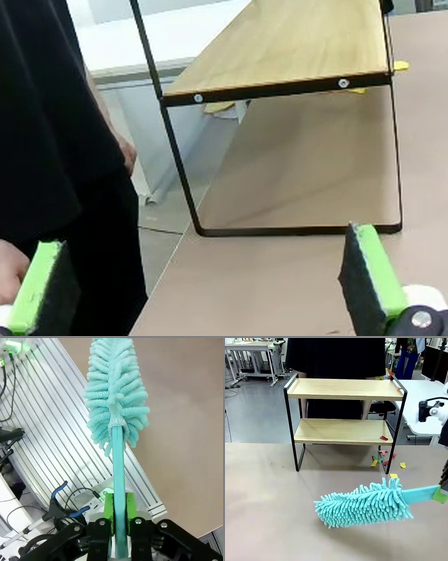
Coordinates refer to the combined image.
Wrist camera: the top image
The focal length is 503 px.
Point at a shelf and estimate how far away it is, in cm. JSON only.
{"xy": [293, 38], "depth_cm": 51.4}
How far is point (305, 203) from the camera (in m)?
0.509
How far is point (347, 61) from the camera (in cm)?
40.8
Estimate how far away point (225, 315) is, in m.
0.390
